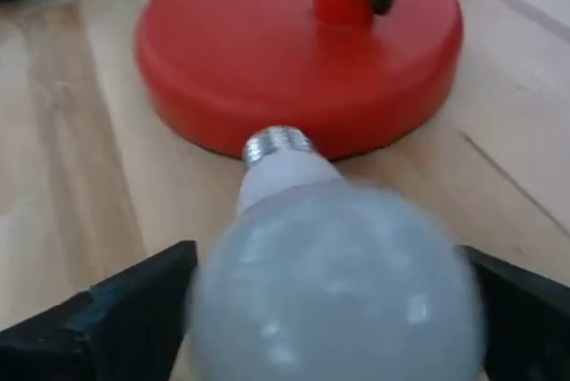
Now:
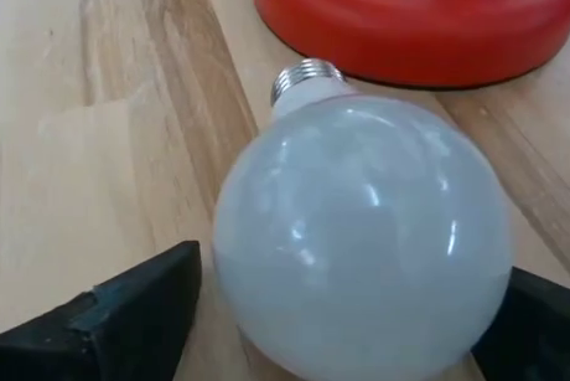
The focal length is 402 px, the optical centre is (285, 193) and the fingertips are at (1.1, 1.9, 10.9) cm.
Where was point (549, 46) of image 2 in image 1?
[435, 98]
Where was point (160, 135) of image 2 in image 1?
[40, 251]
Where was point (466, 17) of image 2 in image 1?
[355, 88]
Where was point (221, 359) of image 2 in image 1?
out of view
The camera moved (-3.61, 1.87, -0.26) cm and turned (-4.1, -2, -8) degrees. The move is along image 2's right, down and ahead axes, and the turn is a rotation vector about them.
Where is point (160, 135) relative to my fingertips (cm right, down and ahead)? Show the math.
In image 1: (40, 251)
Lens distortion: small
Without the rotation = (40, 251) rotated by (4.1, 2, 8) degrees = (56, 188)
Shift in x = 56 − 160 = -104 px
Pixels from centre = 56 − 285 = -229 px
Depth = (focal length × move right − pixels from centre × move ahead) / shift = (402 × (-3.61) − (-229) × (-0.26)) / (-104) = (-1451.22 − 59.54) / (-104) = -1510.76 / (-104) = 14.5 cm
Right of the camera = (x − centre x) × depth / focal length = (160 − 285) × 14.5 / 402 = -4.5 cm
Down from the camera = (y − centre y) × depth / focal length = (135 − 193) × 14.5 / 402 = -2.1 cm
Offset = (right, down, depth) − fingertips = (-4.5, -2.1, 14.5) − (1.1, 1.9, 10.9) = (-5.6, -4.0, 3.6) cm
Is that point where the fingertips would close? no
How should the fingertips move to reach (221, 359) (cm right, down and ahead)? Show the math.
In image 1: out of view, so can't triangulate
Estimated depth ≈ 9.9 cm
Right of the camera = (x − centre x) × depth / focal length = (221 − 285) × 9.9 / 402 = -1.6 cm
Down from the camera = (y − centre y) × depth / focal length = (359 − 193) × 9.9 / 402 = 4.1 cm
Offset = (right, down, depth) − fingertips = (-1.6, 4.1, 9.9) − (1.1, 1.9, 10.9) = (-2.7, 2.2, -1.0) cm
Is that point where the fingertips would close? maybe
